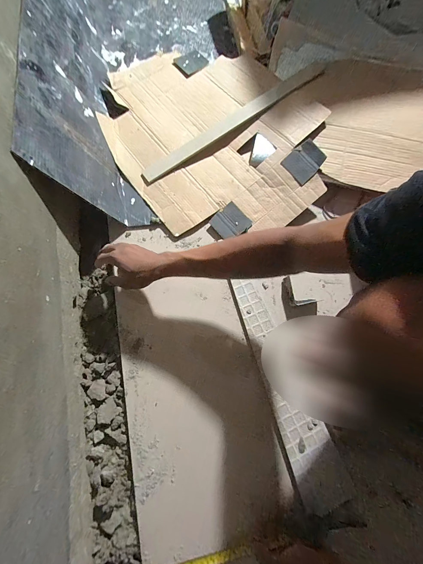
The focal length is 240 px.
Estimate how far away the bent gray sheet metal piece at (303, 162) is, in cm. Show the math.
Endpoints: (290, 175), (319, 148)
True size ≈ 10.3 cm
Apparent size = √((319 − 290)² + (175 − 148)²) = 40 px
Distance = focal length × true size ÷ apparent size = 240 × 10.3 ÷ 40 = 61.8 cm
